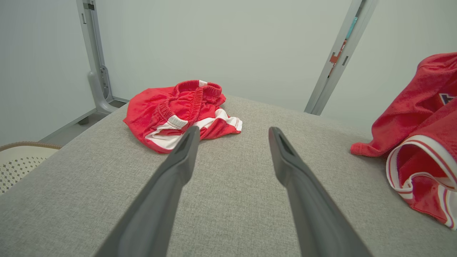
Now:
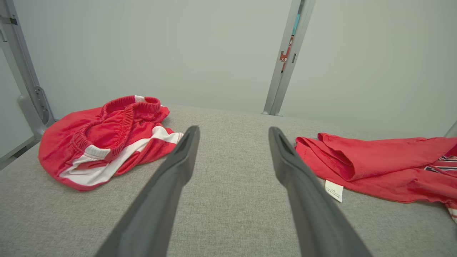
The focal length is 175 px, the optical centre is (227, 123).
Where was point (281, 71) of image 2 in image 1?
[329, 73]
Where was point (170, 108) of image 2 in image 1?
[225, 96]
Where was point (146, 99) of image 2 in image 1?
[209, 84]
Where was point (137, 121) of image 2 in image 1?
[204, 102]
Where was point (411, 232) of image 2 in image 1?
out of view
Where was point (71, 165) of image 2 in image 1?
[155, 129]
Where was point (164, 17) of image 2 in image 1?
[221, 11]
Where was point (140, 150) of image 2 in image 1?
[206, 127]
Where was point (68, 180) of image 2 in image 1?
[152, 142]
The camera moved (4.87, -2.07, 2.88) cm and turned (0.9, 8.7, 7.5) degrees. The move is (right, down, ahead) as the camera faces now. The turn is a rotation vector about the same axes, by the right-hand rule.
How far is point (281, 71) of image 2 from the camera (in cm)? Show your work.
Same point in image 1: (329, 73)
Lens distortion: small
Corrected for the turn = (329, 73) rotated by (-0.9, -8.7, -7.5) degrees = (289, 69)
Disparity in x = 289 - 281 = 8 px, too small to triangulate
Depth by eye ≈ 70.0 cm
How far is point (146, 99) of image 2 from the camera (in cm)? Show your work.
Same point in image 1: (209, 84)
Lens distortion: small
Corrected for the turn = (209, 84) rotated by (-0.9, -8.7, -7.5) degrees = (177, 90)
Disparity in x = 177 - 146 = 31 px
Pixels from centre = 177 - 227 = -50 px
Depth = (focal length × move right - pixels from centre × move ahead) / disparity = (175 × 4.87 - (-50) × 2.88) / 31 = (852.25 - (-144)) / 31 = 996.25 / 31 = 32.1 cm
